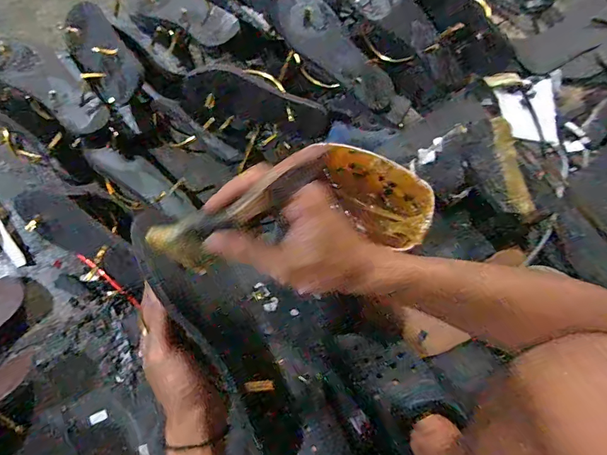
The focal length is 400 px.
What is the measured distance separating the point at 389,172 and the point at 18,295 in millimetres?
583

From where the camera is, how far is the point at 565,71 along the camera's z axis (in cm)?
74.3

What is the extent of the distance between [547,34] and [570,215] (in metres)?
0.342

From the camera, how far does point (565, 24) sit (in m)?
0.765

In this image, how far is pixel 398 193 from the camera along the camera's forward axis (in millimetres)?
577

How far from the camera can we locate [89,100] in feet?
1.857

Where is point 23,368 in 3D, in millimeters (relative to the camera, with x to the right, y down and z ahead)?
(-396, 198, 511)

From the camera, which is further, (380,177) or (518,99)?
(518,99)

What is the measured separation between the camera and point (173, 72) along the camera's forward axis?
58.8cm

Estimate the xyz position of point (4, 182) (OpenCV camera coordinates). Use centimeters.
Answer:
(-49.2, -7.5, 58.1)

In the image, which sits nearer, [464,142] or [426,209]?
[426,209]

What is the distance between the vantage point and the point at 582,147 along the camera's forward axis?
0.719 meters

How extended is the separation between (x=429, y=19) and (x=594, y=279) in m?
0.465

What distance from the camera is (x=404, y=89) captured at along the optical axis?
688 mm

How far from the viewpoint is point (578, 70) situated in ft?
2.444

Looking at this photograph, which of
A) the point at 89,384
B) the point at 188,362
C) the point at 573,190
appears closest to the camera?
the point at 188,362

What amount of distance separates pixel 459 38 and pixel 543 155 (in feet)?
0.760

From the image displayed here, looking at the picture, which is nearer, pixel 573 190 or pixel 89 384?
pixel 89 384

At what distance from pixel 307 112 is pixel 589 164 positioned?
456 millimetres

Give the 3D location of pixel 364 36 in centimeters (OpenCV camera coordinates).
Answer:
(9.2, -31.2, 65.4)

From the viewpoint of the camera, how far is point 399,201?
0.575 metres

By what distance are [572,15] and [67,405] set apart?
3.438 feet

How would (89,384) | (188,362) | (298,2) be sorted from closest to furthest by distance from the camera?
1. (188,362)
2. (89,384)
3. (298,2)
